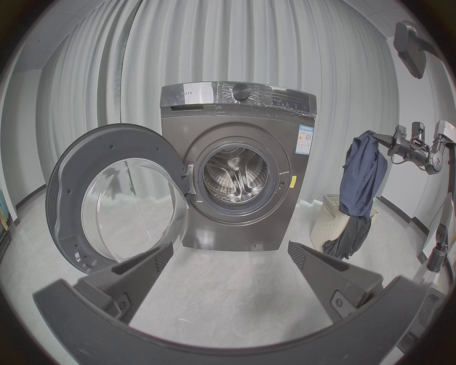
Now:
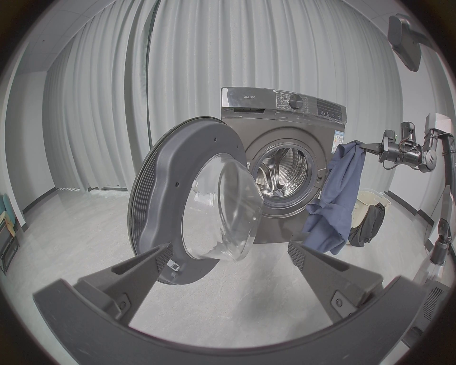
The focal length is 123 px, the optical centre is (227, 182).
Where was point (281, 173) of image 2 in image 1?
[248, 175]
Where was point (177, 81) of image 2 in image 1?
[147, 81]
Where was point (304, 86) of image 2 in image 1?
[282, 82]
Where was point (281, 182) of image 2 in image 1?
[250, 185]
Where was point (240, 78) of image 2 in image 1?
[211, 74]
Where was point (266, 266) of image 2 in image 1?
[221, 276]
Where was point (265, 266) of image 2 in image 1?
[220, 276]
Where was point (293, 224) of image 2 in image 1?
[254, 233]
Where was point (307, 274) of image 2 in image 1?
on the gripper
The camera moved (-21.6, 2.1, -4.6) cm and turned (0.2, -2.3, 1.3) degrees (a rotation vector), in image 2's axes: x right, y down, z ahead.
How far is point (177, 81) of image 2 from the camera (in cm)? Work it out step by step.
Match in image 1: (147, 81)
Lens distortion: too large to triangulate
Estimated depth ≈ 76.9 cm
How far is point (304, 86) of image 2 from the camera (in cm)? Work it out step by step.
Match in image 1: (282, 82)
Lens distortion: too large to triangulate
Estimated depth ≈ 79.4 cm
